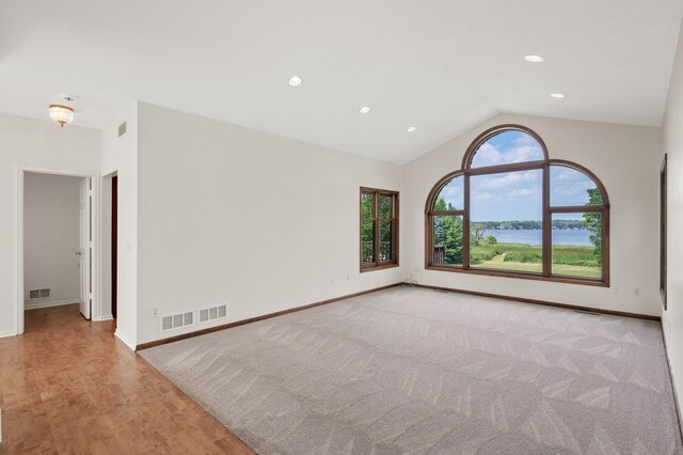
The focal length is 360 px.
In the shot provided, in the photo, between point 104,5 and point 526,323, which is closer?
point 104,5

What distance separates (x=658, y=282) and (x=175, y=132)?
685cm

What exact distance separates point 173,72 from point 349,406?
11.4 ft

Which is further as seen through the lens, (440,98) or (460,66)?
(440,98)

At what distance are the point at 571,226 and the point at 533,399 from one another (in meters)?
4.19

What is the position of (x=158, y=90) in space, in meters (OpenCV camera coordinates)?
(-1.96, -1.47, 3.84)

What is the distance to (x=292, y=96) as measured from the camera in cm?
442

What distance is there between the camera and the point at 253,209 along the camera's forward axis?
507 cm

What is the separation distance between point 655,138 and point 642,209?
3.39 ft

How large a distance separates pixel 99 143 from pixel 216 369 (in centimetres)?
379

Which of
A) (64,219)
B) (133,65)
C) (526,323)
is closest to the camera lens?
(133,65)

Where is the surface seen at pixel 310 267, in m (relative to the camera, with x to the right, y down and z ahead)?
(-0.52, 0.66, 5.94)

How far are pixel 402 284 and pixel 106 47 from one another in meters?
6.58

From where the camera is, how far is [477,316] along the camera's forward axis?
539cm

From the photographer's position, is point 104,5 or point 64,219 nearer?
point 104,5

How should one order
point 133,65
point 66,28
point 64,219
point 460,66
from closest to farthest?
1. point 66,28
2. point 133,65
3. point 460,66
4. point 64,219

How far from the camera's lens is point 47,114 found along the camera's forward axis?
4426 mm

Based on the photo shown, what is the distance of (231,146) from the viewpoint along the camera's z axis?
4805 millimetres

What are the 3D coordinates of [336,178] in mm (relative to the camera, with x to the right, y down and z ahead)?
(-86, -871, 6441)

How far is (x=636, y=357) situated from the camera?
3775mm

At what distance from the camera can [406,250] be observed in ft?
26.4

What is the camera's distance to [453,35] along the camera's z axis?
3.42 metres

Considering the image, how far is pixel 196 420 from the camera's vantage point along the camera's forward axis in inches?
100
